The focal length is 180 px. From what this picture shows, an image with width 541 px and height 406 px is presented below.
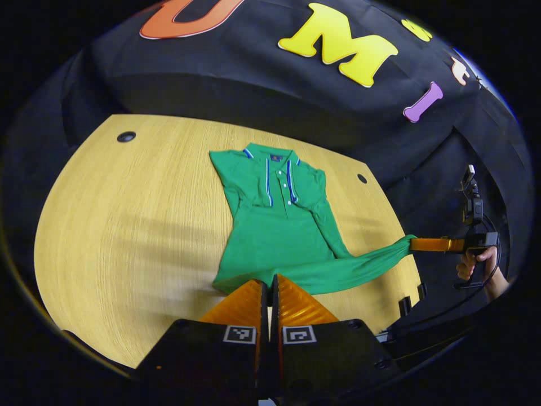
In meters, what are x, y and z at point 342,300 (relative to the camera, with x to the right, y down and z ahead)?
(0.141, 0.217, 0.285)

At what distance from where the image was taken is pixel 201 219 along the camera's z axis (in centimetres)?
29.3

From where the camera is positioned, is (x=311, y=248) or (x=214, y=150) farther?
(x=214, y=150)

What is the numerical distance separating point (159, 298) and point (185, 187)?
0.756 feet

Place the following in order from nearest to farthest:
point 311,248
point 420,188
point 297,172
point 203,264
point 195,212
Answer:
point 203,264
point 195,212
point 311,248
point 297,172
point 420,188

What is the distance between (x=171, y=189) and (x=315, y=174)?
1.244 ft

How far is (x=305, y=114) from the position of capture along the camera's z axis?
0.51 metres

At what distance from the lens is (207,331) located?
0.06 meters

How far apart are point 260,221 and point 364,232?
12.11 inches

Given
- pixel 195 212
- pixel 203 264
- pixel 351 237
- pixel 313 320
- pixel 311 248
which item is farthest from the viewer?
pixel 351 237

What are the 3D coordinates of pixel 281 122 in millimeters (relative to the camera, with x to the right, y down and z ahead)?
(35, -300, 539)

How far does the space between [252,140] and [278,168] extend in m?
0.15

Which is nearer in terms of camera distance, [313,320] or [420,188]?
[313,320]

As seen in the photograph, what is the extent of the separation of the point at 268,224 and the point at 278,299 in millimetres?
238

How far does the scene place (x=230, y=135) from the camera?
19.21 inches

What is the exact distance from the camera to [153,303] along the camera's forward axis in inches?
6.87

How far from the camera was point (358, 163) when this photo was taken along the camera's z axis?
0.75 metres

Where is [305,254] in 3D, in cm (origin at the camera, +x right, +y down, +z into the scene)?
(6.7, 11.1, 32.6)

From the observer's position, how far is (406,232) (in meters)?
0.88

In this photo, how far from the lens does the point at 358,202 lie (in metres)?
0.53

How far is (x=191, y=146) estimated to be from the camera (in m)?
0.40

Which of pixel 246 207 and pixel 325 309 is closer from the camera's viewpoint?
pixel 325 309

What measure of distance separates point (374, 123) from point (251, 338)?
0.76 m
